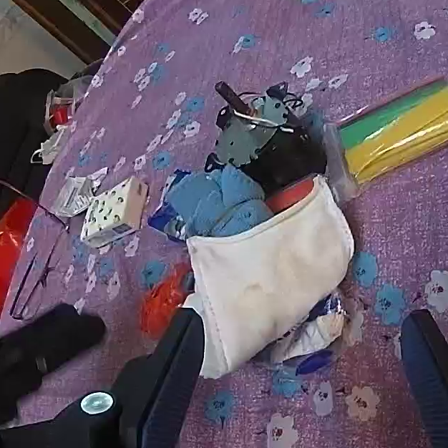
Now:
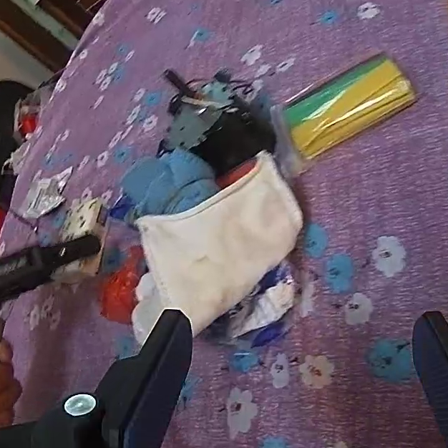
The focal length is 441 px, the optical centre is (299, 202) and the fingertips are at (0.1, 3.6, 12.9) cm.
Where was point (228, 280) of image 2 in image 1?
[279, 309]
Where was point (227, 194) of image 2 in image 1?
[281, 219]
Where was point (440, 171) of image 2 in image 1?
out of view
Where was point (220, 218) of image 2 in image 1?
[273, 244]
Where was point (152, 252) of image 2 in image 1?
[202, 277]
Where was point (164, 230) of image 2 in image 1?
[216, 254]
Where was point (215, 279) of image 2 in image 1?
[266, 308]
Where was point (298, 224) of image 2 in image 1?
[350, 252]
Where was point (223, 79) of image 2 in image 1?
[276, 95]
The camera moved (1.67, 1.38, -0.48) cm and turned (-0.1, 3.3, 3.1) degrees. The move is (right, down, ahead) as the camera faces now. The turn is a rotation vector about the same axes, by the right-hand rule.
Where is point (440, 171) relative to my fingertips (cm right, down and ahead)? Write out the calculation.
In image 1: out of view, so can't triangulate
Depth ≈ 23.0 cm
Right of the camera ≈ 7.7 cm
Down from the camera ≈ -1.7 cm
Offset = (right, down, depth) - fingertips = (7.7, -1.7, 23.0) - (0.1, 3.6, 12.9) = (7.6, -5.3, 10.1) cm
Between the fingers? no
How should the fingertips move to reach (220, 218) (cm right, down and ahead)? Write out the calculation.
In image 1: (273, 244)
Lens distortion: small
With the camera's turn undone = (273, 244) rotated by (0.1, -3.3, -3.1) degrees = (250, 245)
Disparity in x = 250 - 220 = 30 px
Pixels from centre = 250 - 299 = -49 px
Depth = (focal length · move right - pixels from centre · move ahead) / disparity = (441 · 1.67 - (-49) · (-0.48)) / 30 = (736.47 - 23.52) / 30 = 712.95 / 30 = 23.8 cm
Right of the camera = (x - centre x) · depth / focal length = (220 - 299) · 23.8 / 441 = -4.3 cm
Down from the camera = (y - centre y) · depth / focal length = (218 - 202) · 23.8 / 441 = 0.9 cm
Offset = (right, down, depth) - fingertips = (-4.3, 0.9, 23.8) - (0.1, 3.6, 12.9) = (-4.4, -2.7, 10.9) cm
Between the fingers? no
